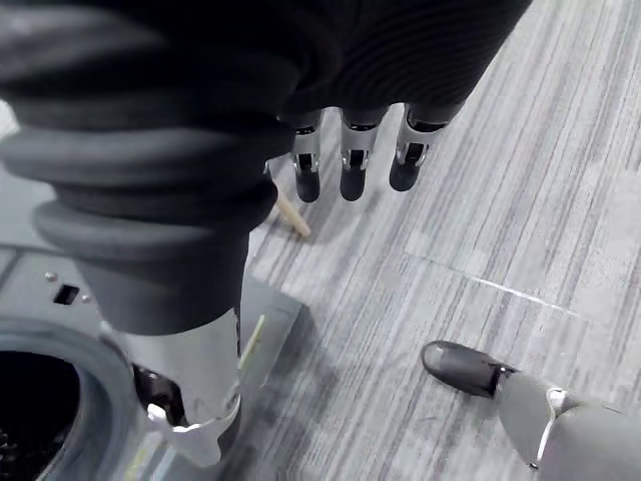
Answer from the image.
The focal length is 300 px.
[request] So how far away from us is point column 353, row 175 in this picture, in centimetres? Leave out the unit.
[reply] 17.1
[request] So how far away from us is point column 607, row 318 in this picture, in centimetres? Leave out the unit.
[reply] 48.3
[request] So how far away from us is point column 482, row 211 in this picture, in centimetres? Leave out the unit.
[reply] 59.7
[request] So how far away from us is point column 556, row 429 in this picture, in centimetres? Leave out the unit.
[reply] 26.8
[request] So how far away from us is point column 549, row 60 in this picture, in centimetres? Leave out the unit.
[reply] 65.5
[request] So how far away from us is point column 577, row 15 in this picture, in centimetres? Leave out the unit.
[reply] 66.7
